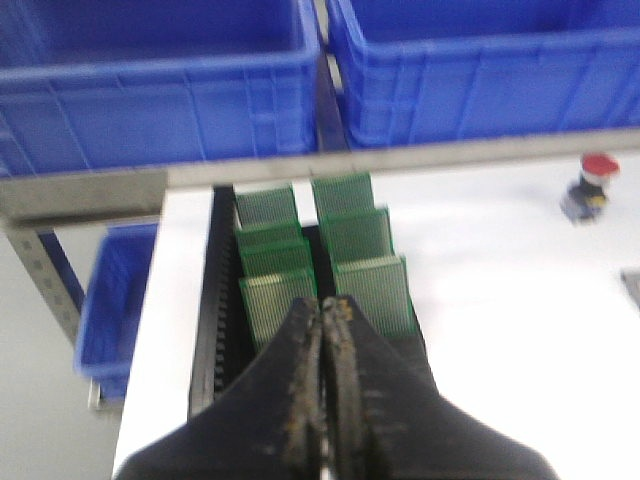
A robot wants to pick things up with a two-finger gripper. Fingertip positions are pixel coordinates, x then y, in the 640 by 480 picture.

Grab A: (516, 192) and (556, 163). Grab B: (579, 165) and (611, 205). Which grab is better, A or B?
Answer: B

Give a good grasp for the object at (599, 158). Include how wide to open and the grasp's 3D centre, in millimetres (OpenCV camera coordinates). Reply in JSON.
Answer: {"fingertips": [[563, 177], [621, 195]], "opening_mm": 60, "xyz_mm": [299, -35, 546]}

